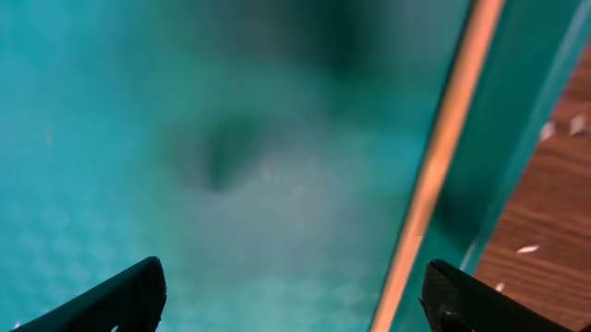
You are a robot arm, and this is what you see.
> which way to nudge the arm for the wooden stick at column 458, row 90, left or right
The side of the gripper that the wooden stick is on is the right.
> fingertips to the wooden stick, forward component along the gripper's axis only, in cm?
The forward distance from the fingertips along the approach axis to the wooden stick is 2.0 centimetres.
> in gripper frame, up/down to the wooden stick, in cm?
The vertical component of the wooden stick's offset from the gripper axis, in the wrist image, is 5.4 centimetres up.
